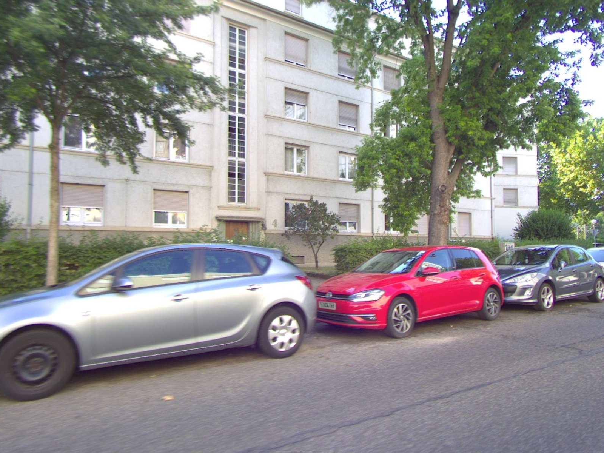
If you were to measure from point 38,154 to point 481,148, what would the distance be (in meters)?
17.1

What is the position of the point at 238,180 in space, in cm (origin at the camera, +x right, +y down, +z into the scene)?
(-383, -262, 2207)

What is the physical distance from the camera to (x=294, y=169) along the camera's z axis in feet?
69.4

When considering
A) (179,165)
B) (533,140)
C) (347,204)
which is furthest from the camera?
(347,204)

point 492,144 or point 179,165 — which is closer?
point 492,144

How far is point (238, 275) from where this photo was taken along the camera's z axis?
474 centimetres

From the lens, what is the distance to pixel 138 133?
33.8 ft

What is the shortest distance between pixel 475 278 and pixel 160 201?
14.2m

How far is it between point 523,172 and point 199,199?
33.5 m

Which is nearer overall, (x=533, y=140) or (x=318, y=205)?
(x=533, y=140)

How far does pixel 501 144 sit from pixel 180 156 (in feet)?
47.1

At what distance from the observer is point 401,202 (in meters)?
15.8

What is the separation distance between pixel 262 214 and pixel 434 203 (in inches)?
356

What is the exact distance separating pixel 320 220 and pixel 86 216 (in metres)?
10.2

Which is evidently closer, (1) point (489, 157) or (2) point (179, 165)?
(1) point (489, 157)

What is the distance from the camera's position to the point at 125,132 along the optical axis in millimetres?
9448

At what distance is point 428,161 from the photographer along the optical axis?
53.4ft

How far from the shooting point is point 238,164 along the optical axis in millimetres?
20300

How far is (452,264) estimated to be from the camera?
6.89 m

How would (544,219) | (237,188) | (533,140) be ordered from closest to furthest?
(533,140), (237,188), (544,219)

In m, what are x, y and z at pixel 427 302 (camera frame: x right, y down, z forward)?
(2.12, 1.24, 6.31)

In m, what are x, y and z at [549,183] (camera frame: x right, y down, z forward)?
(36.16, -6.03, 54.99)

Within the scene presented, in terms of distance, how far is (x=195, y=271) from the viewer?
4393mm
